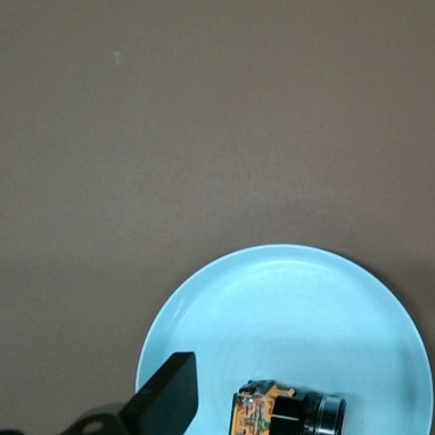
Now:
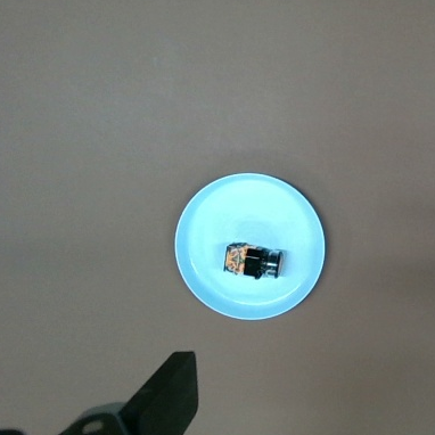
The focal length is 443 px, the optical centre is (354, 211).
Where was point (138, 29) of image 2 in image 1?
[92, 8]
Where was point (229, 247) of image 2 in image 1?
[239, 396]
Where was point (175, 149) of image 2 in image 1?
[147, 207]
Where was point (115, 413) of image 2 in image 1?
on the gripper
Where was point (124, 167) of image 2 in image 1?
[58, 244]
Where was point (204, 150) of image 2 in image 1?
[197, 207]
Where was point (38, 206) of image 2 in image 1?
out of view
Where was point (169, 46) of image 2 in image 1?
[141, 31]
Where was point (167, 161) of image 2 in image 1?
[133, 229]
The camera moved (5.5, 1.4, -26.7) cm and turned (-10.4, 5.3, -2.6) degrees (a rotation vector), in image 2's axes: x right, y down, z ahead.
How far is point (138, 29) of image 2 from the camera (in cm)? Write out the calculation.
Same point in image 1: (92, 8)
Lens distortion: small
With the camera's turn undone = (92, 8) rotated by (10.4, -5.3, 2.6) degrees = (11, -134)
Disparity in y = -134 − 29 = -163 px
Pixels from centre = -134 − 211 = -345 px
Depth = (focal length × move down − pixels from centre × move ahead) / disparity = (443 × 1.4 − (-345) × (-26.7)) / (-163) = (620.2 − 9211.5) / (-163) = -8591.3 / (-163) = 52.7 cm
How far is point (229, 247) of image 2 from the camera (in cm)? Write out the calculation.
Same point in image 1: (239, 396)
Lens distortion: small
With the camera's turn undone = (239, 396) rotated by (10.4, -5.3, 2.6) degrees = (195, 305)
Disparity in y = 305 − 247 = 58 px
Pixels from centre = 305 − 211 = 94 px
Depth = (focal length × move down − pixels from centre × move ahead) / disparity = (443 × 1.4 − 94 × (-26.7)) / 58 = (620.2 − (-2509.8)) / 58 = 3130 / 58 = 54.0 cm
